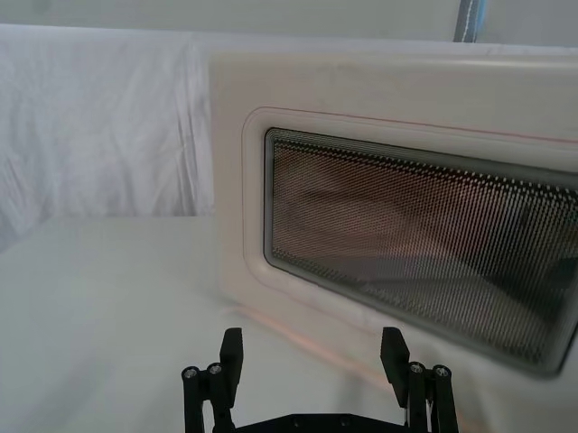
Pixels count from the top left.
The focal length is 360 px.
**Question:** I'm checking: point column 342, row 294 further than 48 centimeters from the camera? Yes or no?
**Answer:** No.

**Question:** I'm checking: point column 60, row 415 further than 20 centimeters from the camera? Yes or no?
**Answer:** Yes.

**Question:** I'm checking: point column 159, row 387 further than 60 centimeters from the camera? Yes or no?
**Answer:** No.

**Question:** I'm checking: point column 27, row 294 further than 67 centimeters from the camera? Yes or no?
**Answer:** No.

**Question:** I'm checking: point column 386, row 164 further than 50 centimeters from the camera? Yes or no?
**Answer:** No.

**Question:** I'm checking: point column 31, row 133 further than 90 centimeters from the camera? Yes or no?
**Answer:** No.

